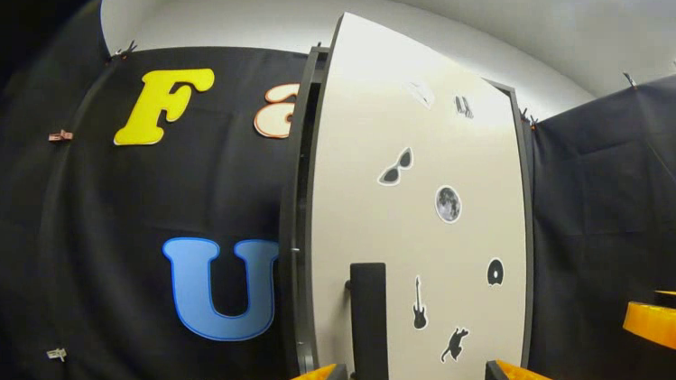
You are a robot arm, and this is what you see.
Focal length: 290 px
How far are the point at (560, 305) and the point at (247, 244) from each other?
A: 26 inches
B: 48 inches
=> B
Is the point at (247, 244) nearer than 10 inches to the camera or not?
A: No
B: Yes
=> A
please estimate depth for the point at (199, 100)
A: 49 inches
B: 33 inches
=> B
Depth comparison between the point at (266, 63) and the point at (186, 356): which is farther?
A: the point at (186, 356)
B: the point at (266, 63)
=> B
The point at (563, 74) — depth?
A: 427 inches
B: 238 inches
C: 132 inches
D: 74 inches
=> D
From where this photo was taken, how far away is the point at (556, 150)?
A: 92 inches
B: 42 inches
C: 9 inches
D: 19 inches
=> B
